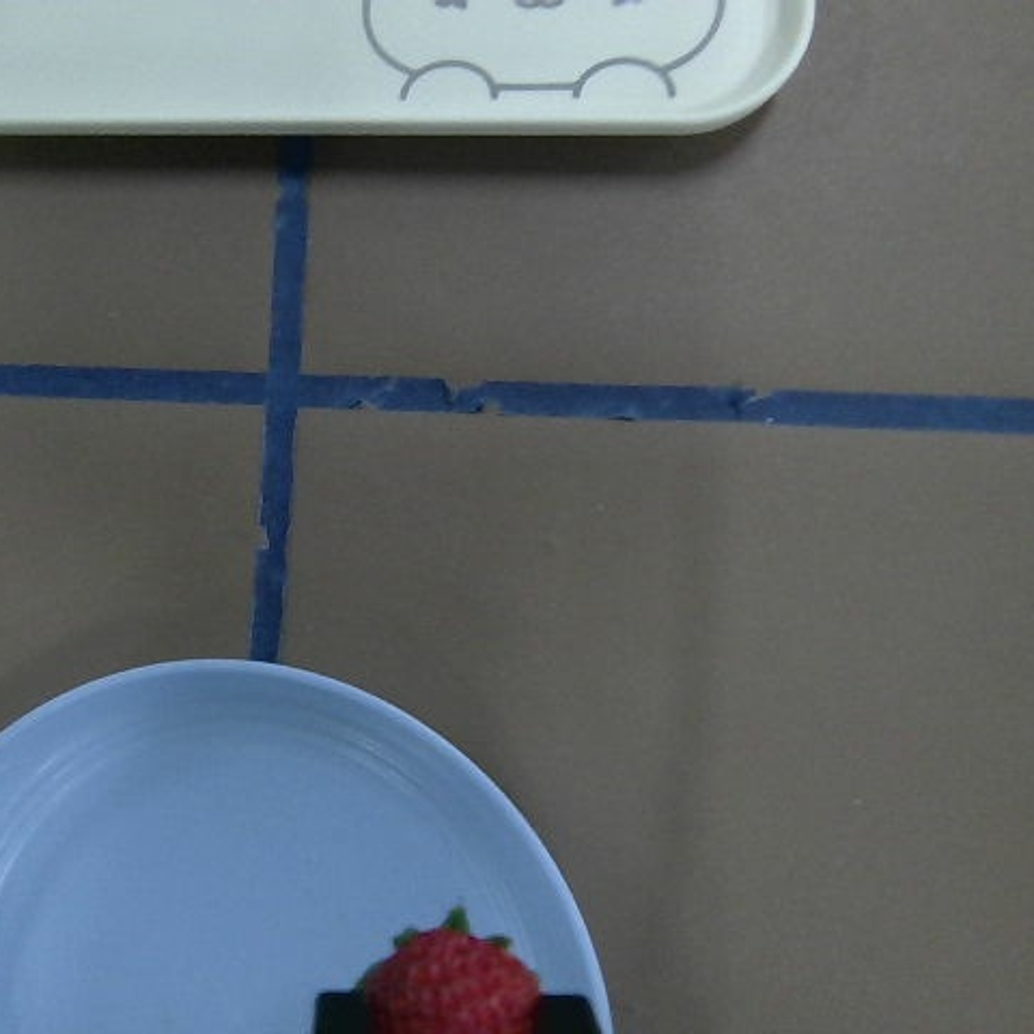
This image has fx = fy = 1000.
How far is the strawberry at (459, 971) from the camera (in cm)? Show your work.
Physical size: about 2.5 cm
Edge pixels: (371, 971), (528, 971)
Apparent size = 528 - 371 = 157 px
Depth = focal length * physical size / apparent size = 1000 * 2.5 / 157 = 15.9 cm
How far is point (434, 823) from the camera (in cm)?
27.3
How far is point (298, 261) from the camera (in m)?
0.297
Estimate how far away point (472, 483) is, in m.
0.285
